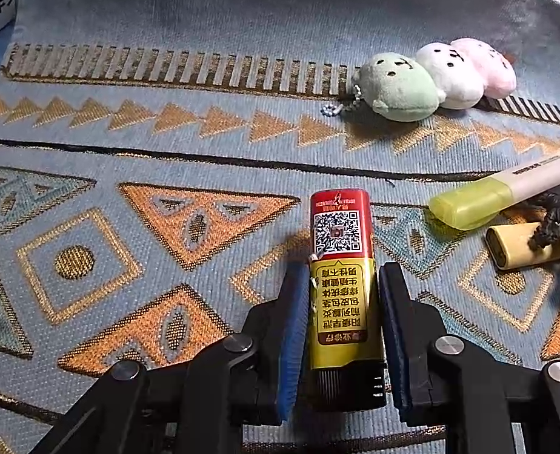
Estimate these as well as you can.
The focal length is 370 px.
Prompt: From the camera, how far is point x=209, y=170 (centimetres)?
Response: 17.6 cm

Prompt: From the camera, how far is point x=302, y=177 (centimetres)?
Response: 18.1 cm

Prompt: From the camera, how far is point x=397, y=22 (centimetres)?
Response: 20.9 cm

